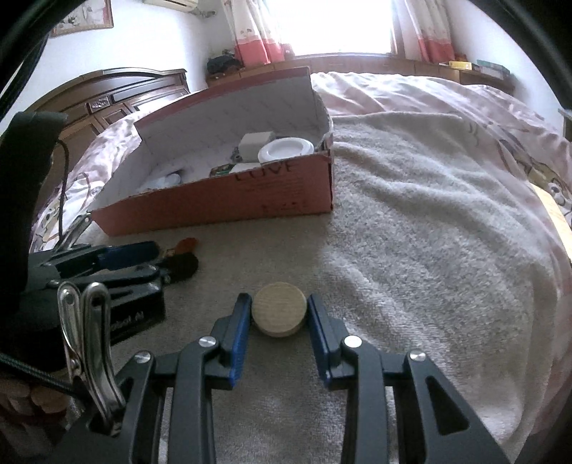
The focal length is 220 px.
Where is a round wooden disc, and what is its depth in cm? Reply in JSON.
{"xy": [280, 312], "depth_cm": 11.2}
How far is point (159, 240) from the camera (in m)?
0.19
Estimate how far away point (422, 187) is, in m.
0.15
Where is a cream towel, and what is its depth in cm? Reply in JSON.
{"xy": [411, 250], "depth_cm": 12.7}
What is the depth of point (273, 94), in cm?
22.4
